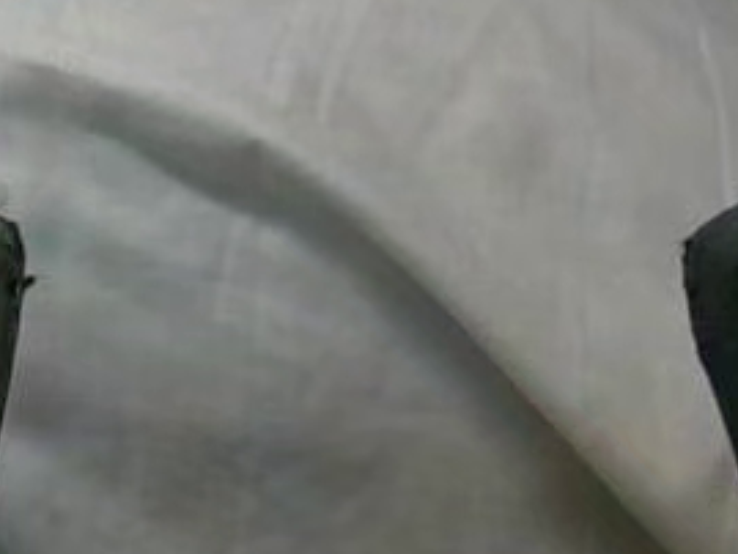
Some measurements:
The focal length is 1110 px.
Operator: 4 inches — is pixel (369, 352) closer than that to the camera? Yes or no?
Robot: no
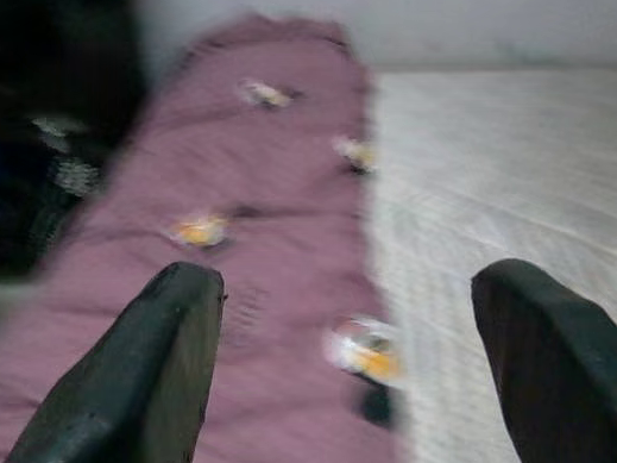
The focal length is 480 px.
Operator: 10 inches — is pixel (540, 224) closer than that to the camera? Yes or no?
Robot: no
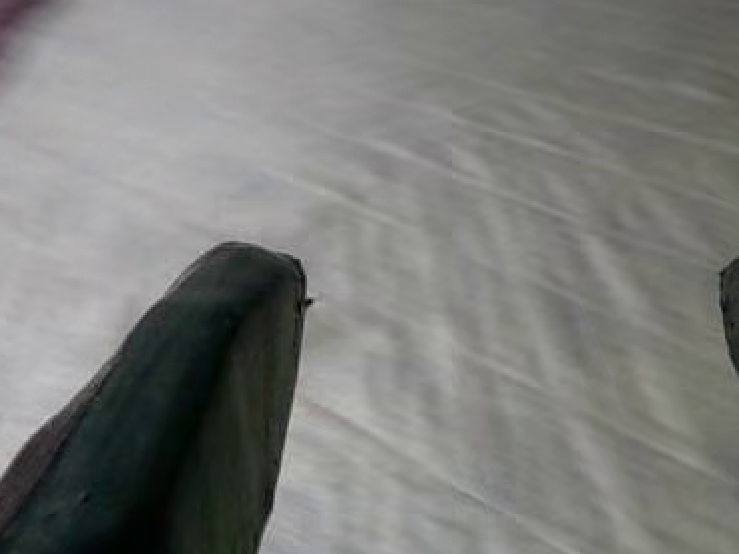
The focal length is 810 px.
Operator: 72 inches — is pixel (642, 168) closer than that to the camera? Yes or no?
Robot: yes
